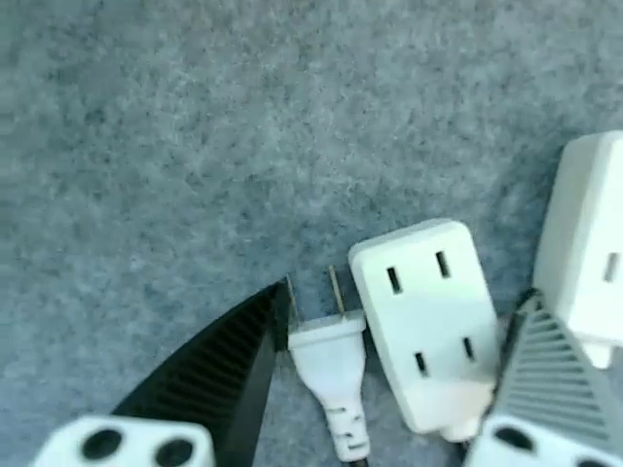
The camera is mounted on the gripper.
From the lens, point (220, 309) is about 13 cm away.
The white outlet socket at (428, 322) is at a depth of 10 cm.
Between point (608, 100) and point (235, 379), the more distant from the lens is point (608, 100).
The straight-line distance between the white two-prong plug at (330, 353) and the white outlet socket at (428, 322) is 3 cm.
